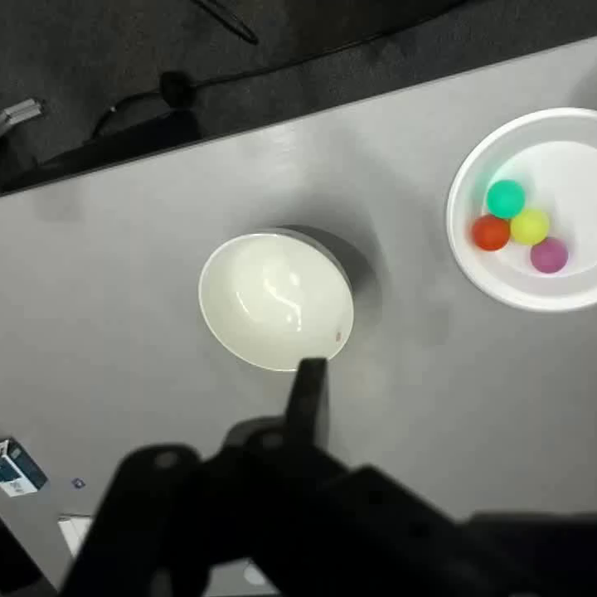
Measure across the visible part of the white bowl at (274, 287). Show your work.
Physical size ~ 16.9 cm
Edges: (206, 323), (345, 276)
Size in the image = sqrt((345 - 206)**2 + (323 - 276)**2) = 147 px
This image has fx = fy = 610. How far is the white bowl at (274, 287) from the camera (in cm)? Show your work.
Depth = focal length * physical size / size in the image = 610 * 16.9 / 147 = 70.1 cm
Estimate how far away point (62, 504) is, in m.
1.031
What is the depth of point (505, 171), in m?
0.630
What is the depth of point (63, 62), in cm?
142.6
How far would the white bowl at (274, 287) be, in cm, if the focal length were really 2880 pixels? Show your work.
Depth = focal length * physical size / size in the image = 2880 * 16.9 / 147 = 331.1 cm
